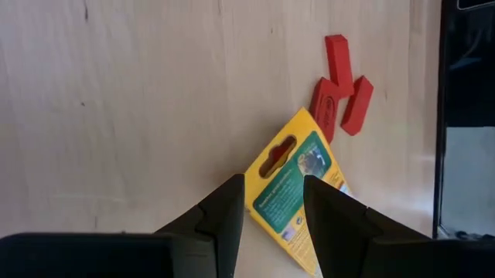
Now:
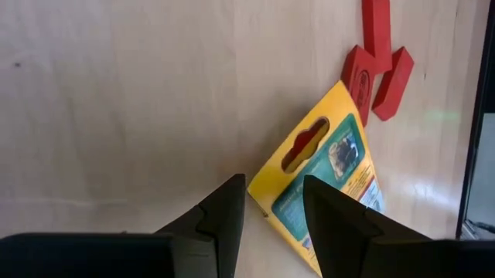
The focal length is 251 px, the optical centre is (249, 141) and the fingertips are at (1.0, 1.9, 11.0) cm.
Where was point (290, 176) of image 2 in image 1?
[266, 180]
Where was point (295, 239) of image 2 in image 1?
[275, 231]
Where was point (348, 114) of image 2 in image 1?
[311, 132]
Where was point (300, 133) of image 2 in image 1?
[273, 148]
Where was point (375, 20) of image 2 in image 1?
[336, 57]
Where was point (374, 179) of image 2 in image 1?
[344, 184]
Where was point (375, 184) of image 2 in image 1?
[345, 188]
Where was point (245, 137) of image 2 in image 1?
[236, 147]
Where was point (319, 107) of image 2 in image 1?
[288, 128]
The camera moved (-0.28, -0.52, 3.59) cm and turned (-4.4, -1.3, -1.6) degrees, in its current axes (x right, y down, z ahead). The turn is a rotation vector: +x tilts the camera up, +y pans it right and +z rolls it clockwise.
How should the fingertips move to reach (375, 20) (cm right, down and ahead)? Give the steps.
Same point in image 1: (336, 57)
Lens distortion: small
Corrected for the turn = (336, 57) rotated by (4.4, 1.3, 1.6) degrees = (348, 37)
Shift in x = 348 - 375 = -27 px
Pixels from centre = 348 - 249 = 99 px
Depth = (focal length * move right - pixels from centre * move ahead) / shift = (251 * (-0.28) - 99 * 3.59) / (-27) = (-70.28 - 355.41) / (-27) = -425.69 / (-27) = 15.8 cm
Right of the camera: about 8.1 cm
Down from the camera: about -7.7 cm
From the fingertips = (right, down, depth) - fingertips = (8.1, -7.7, 15.8) - (1.0, 1.9, 11.0) = (7.1, -9.6, 4.8) cm
Between the fingers? no
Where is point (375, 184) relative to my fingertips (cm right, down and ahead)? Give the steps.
Same point in image 1: (345, 188)
Lens distortion: small
Corrected for the turn = (345, 188) rotated by (4.4, 1.3, 1.6) degrees = (349, 171)
Shift in x = 349 - 375 = -26 px
Pixels from centre = 349 - 249 = 100 px
Depth = (focal length * move right - pixels from centre * move ahead) / shift = (251 * (-0.28) - 100 * 3.59) / (-26) = (-70.28 - 359) / (-26) = -429.28 / (-26) = 16.5 cm
Right of the camera = (x - centre x) * depth / focal length = (375 - 249) * 16.5 / 251 = 8.3 cm
Down from the camera = (y - centre y) * depth / focal length = (184 - 141) * 16.5 / 251 = 2.8 cm
From the fingertips = (right, down, depth) - fingertips = (8.3, 2.8, 16.5) - (1.0, 1.9, 11.0) = (7.3, 0.9, 5.5) cm
Between the fingers? no
